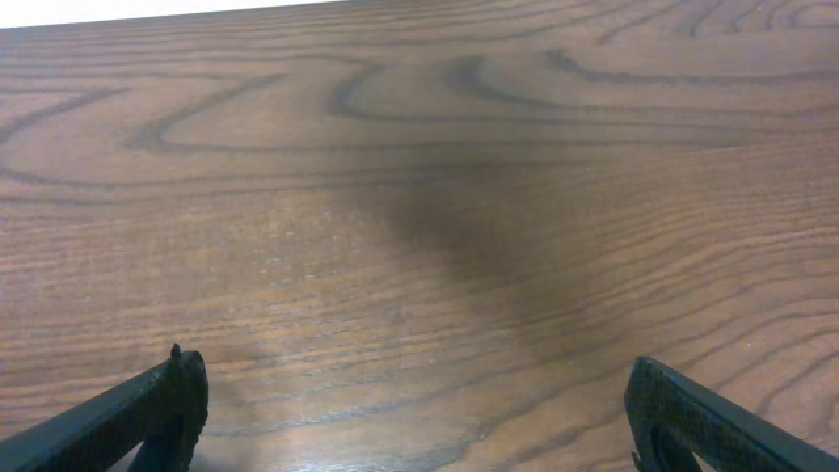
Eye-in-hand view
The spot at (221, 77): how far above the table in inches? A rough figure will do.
0 inches
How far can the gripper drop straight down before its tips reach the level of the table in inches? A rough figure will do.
7 inches
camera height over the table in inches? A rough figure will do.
11 inches
